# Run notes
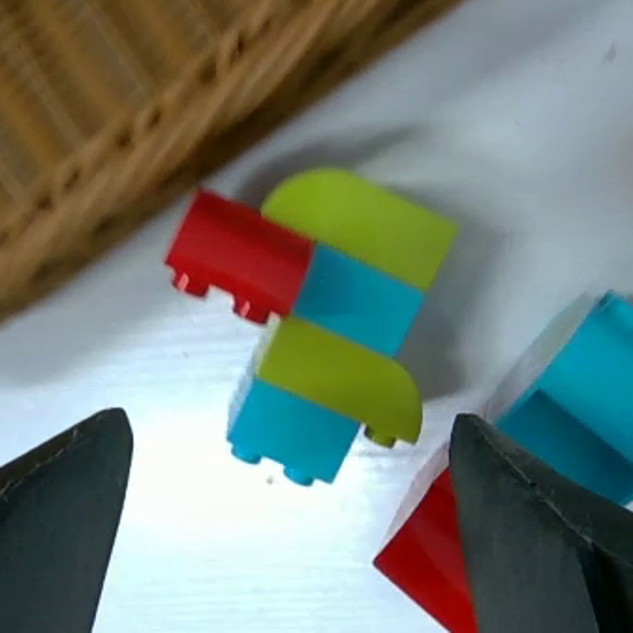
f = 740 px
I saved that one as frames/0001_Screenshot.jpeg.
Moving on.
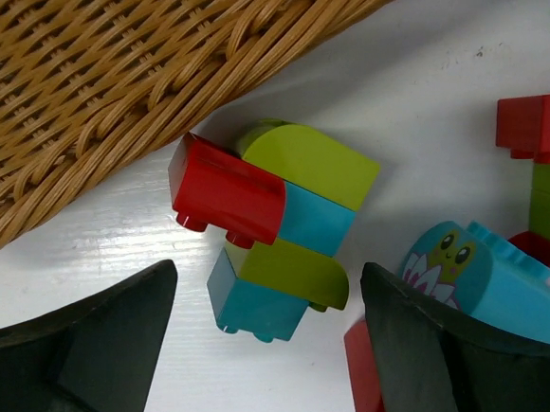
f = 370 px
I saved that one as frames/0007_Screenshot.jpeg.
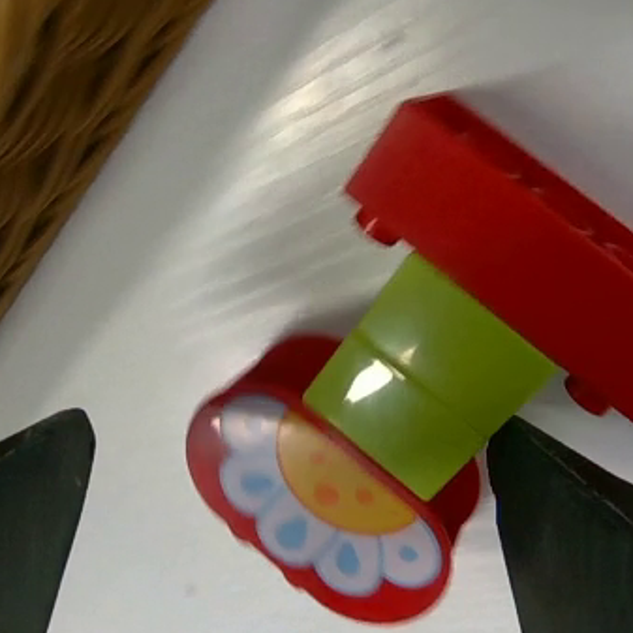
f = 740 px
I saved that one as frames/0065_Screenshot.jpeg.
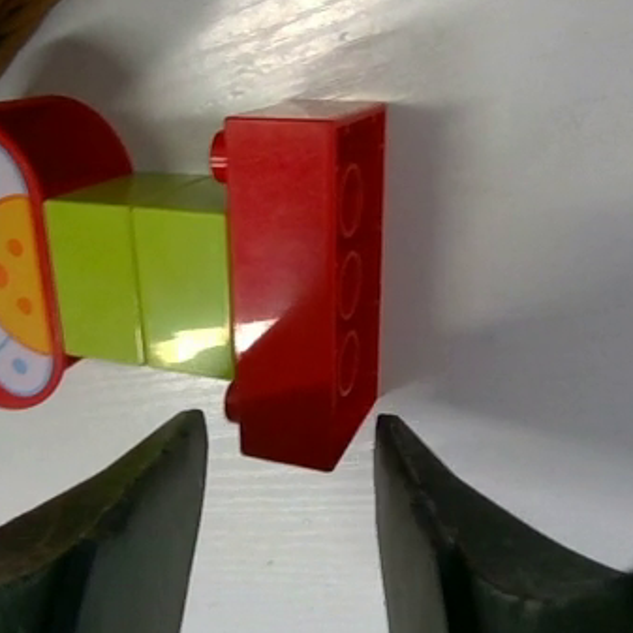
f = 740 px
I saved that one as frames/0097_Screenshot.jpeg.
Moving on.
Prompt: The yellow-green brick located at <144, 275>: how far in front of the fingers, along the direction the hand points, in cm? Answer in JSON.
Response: {"estimate_cm": 1.3}

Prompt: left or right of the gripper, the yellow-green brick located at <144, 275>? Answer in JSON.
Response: {"estimate": "left"}

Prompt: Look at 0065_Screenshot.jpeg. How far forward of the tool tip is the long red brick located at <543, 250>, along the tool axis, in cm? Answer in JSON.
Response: {"estimate_cm": 0.5}

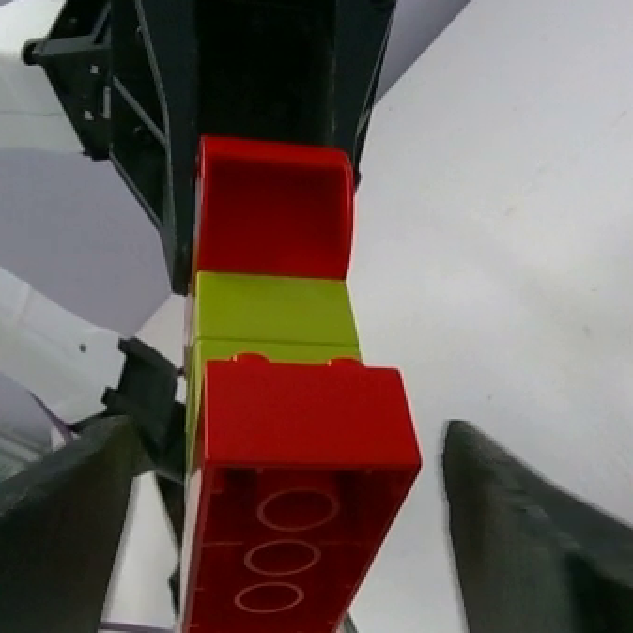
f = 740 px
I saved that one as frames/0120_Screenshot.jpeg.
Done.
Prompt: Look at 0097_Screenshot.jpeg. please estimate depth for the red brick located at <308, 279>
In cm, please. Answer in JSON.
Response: {"estimate_cm": 12.2}

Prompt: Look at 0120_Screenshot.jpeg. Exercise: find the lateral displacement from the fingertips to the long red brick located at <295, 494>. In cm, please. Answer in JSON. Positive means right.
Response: {"right_cm": 0.3}

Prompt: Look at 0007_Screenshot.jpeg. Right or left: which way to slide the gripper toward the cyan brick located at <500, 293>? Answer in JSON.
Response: {"estimate": "right"}

